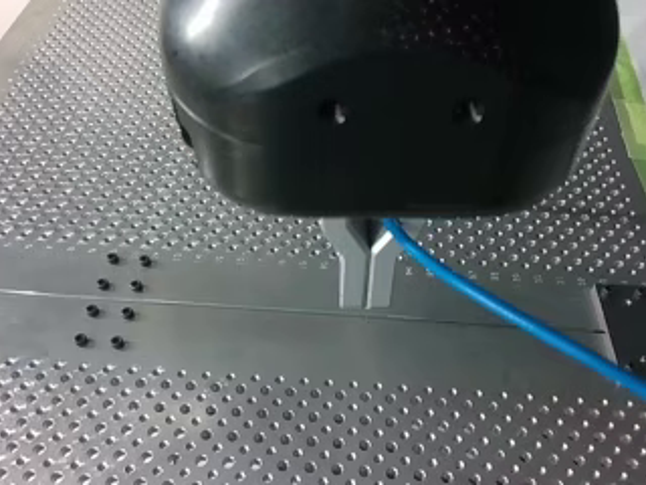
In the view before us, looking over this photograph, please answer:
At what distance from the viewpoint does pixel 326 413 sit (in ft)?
1.56

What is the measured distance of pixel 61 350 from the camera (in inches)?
19.91

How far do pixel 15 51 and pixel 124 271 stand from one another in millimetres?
426

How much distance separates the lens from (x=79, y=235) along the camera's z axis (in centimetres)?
59.3

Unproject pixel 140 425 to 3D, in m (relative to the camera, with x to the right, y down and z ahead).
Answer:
(-0.139, 0.139, 0.463)

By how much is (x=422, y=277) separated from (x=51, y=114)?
47.2cm

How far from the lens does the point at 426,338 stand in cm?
52.4

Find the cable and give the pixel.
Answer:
(533, 328)

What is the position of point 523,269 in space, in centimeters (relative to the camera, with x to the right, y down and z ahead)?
(19.0, 2.6, 57.9)

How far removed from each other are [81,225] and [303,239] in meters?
0.22

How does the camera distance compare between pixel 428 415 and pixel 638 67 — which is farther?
pixel 638 67

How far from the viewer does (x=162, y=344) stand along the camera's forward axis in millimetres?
513

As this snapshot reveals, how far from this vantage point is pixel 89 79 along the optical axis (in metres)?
0.77

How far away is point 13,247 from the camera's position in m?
0.58

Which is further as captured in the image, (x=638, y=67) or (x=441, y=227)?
(x=638, y=67)

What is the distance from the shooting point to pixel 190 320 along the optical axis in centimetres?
53.1

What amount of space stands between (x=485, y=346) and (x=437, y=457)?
0.368 feet

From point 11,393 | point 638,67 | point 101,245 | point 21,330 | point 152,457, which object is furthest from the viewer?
point 638,67
